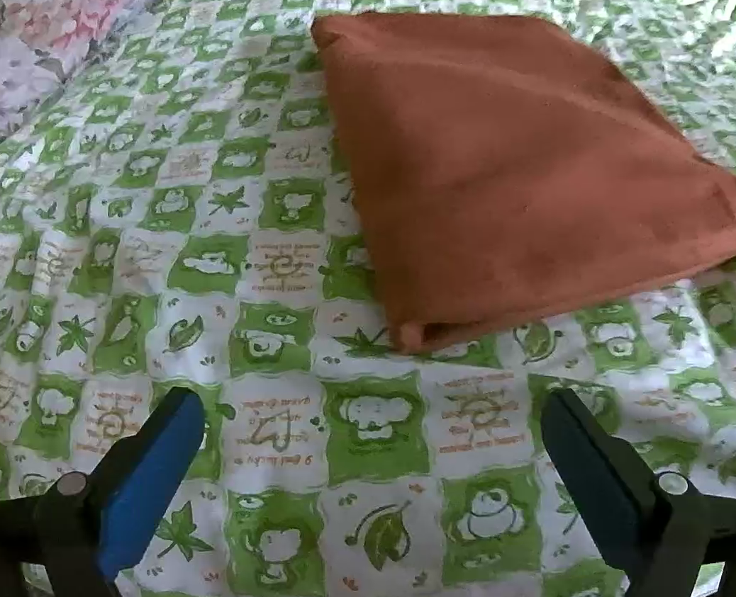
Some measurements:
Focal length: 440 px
camera-to-surface at (42, 77) minus camera-to-surface at (415, 78) (cm)?
Roughly 9.9 centimeters.
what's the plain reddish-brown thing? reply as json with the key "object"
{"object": "folded cloth"}
Which object lies further away from the lens, the green-and-white checked bedsheet at pixel (112, 247) or the surface at (528, 192)?
The green-and-white checked bedsheet at pixel (112, 247).
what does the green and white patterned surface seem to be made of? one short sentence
it looks like it's made of printed fabric.
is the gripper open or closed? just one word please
open
Looking at this photo, what's the depth of the surface at (391, 14) (cm)?
Roughly 33.4 centimeters.
